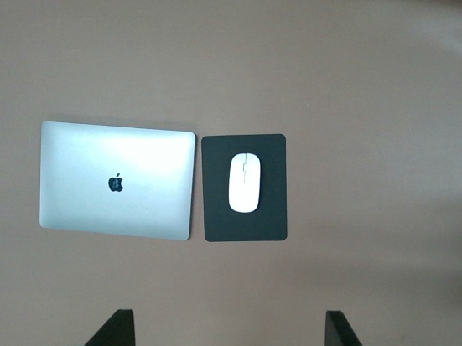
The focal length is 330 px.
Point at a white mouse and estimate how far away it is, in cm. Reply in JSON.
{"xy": [244, 178], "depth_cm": 62.3}
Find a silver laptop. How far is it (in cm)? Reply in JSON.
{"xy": [119, 180], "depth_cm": 64.1}
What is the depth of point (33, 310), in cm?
67.5
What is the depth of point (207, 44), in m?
0.621
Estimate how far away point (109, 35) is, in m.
0.625
